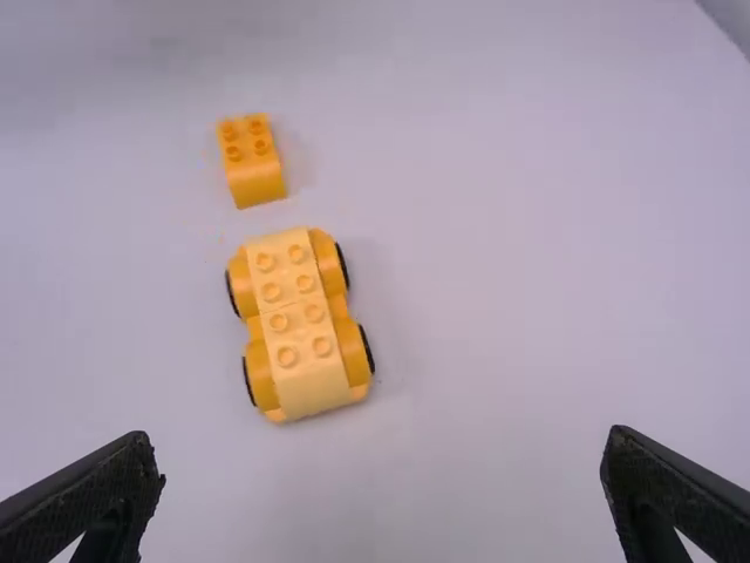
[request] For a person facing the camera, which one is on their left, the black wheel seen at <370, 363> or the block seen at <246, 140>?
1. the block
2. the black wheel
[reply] 2.
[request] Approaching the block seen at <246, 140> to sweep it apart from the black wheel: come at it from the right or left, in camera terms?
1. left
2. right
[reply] 2.
